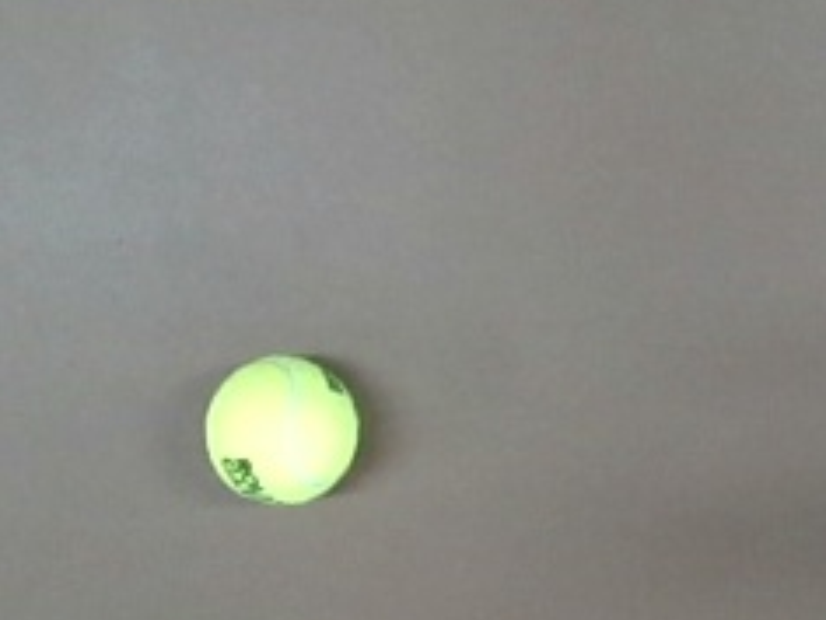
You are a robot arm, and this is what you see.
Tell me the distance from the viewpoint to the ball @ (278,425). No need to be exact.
approximately 23 in
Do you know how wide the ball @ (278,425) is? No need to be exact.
approximately 3 in
